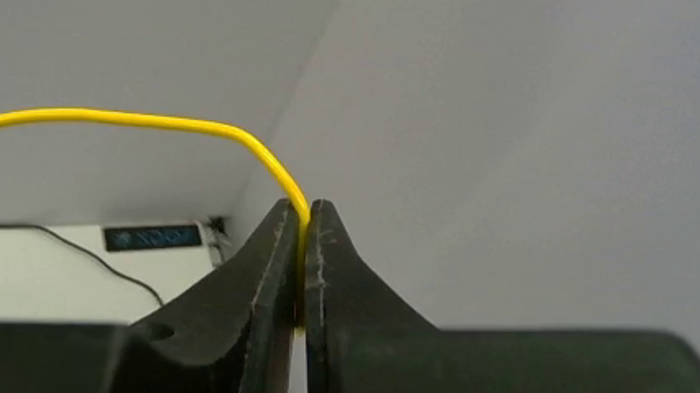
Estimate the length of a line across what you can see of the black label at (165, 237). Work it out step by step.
Actual size ~ 10.6 cm
Opposite edges: (106, 240), (201, 236)
Size in the image = sqrt((201 - 106)**2 + (240 - 236)**2) = 95 px
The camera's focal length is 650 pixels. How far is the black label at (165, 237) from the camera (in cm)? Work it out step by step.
Depth = focal length * actual size / size in the image = 650 * 10.6 / 95 = 72.5 cm
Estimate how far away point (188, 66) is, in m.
0.587
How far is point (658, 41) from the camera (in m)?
0.317
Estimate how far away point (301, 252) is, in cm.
11.4
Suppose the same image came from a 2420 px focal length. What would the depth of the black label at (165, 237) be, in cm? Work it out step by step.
Depth = focal length * actual size / size in the image = 2420 * 10.6 / 95 = 270.0 cm
